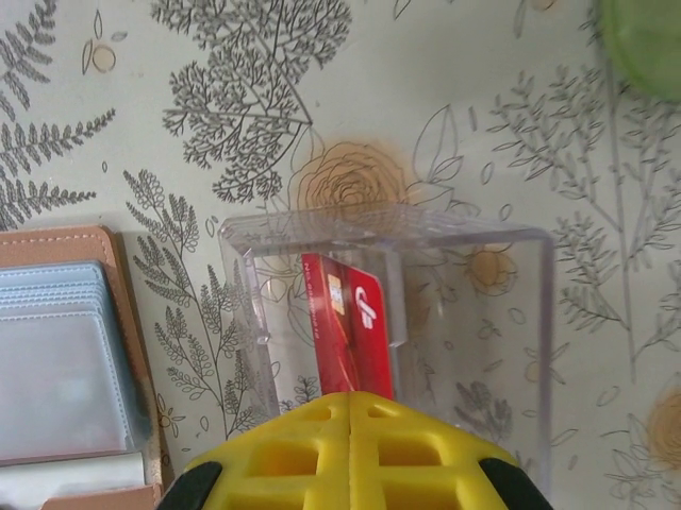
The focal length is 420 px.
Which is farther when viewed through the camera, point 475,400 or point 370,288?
point 475,400

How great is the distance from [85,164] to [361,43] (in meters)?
0.10

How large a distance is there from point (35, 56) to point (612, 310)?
0.22 meters

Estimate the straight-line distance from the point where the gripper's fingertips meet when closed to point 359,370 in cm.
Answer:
1.8

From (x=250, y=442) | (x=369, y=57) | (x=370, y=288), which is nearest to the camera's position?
(x=250, y=442)

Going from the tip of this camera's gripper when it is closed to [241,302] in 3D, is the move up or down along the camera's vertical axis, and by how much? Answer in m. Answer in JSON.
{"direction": "up", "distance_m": 0.018}

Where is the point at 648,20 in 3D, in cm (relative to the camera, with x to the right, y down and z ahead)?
(8.6, -6.6, 11.6)

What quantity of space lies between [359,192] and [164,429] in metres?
0.12

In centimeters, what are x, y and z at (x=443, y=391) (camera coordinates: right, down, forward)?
(3.9, 5.4, 16.3)

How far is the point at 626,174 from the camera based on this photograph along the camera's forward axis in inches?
5.72

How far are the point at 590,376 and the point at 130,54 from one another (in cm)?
20.3

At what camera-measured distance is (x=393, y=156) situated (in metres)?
0.14

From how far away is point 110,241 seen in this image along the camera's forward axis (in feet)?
0.45

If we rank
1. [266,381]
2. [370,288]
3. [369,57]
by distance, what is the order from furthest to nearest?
[266,381]
[369,57]
[370,288]

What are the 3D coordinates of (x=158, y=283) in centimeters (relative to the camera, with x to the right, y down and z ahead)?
(-6.6, 1.0, 14.8)

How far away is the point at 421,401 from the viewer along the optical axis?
16.3 centimetres

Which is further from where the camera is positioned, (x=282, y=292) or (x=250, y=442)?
(x=282, y=292)

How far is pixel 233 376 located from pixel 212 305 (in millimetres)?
29

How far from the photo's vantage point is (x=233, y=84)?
133 millimetres

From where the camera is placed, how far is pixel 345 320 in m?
0.11

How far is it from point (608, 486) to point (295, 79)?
0.21 metres

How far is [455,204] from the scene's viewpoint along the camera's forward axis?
0.477 feet

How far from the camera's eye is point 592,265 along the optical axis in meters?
0.15

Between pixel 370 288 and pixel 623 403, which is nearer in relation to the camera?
pixel 370 288

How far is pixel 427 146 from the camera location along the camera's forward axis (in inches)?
5.52

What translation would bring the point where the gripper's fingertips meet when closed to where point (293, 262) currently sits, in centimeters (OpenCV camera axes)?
(-1.9, -3.3, 5.3)

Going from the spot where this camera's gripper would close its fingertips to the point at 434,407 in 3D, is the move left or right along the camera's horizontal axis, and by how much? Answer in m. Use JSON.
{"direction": "right", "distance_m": 0.035}
